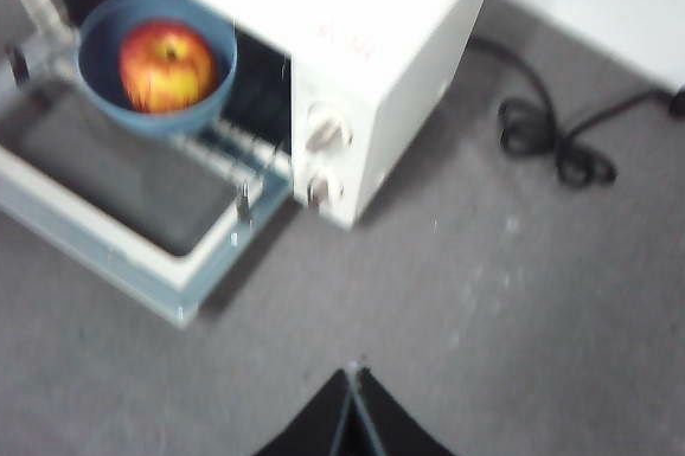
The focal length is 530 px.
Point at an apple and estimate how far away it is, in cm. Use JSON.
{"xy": [166, 64], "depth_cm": 39.4}
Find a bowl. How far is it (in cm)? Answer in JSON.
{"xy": [108, 91], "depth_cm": 41.6}
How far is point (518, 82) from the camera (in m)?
0.630
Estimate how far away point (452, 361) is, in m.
0.497
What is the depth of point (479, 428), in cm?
47.7
